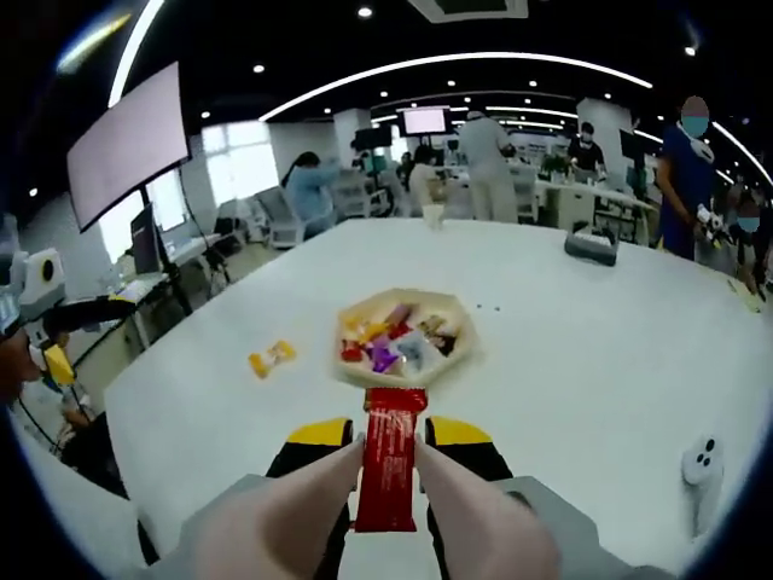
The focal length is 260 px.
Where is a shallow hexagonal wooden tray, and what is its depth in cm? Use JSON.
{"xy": [375, 308], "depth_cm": 43.6}
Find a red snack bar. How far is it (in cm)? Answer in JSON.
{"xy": [384, 510], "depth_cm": 8.2}
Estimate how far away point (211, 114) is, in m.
2.885
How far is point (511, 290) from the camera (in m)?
0.462
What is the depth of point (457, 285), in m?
0.503
